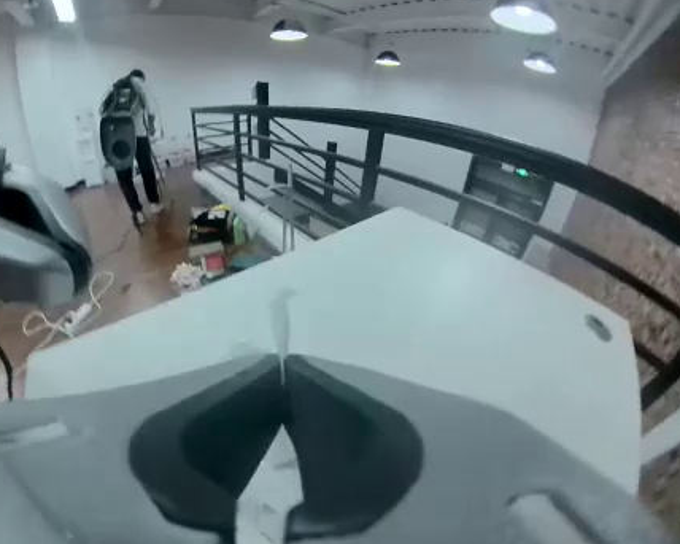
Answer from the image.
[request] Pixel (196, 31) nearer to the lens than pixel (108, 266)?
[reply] no
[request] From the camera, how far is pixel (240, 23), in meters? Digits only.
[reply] 2.67
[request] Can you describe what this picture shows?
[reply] A wide-angle view from a gripper over a white tabletop in a loft-like room, with dark railings, hanging lamps, a brick wall and cluttered items on the floor.
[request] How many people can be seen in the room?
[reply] One.
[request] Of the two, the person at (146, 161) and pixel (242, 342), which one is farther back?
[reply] person at (146, 161)
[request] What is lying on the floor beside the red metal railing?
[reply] The railing is black, not red; a pile of assorted items lies beside it.
